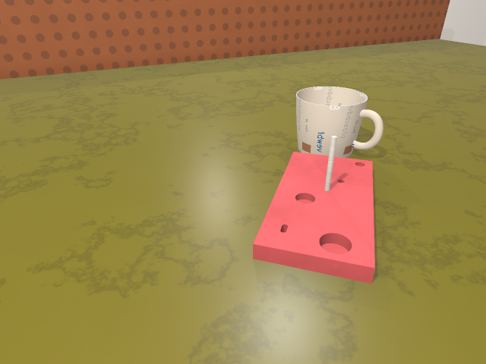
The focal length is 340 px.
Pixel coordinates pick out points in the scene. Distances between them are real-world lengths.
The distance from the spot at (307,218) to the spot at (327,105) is 16.6 centimetres.
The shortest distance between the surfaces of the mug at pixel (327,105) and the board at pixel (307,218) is 1.8 centimetres.
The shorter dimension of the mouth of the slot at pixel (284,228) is 0.5 centimetres.
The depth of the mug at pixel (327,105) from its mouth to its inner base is 7.5 centimetres.
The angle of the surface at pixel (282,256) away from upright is 0°.
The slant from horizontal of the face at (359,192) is 0°.
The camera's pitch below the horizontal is 30°.
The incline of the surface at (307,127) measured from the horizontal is 84°.
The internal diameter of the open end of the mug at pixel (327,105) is 9.1 centimetres.
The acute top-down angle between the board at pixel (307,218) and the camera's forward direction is 18°.
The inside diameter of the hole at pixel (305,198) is 2.0 centimetres.
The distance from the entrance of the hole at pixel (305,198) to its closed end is 0.8 centimetres.
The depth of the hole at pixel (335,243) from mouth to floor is 1.2 centimetres.
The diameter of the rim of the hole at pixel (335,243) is 2.7 centimetres.
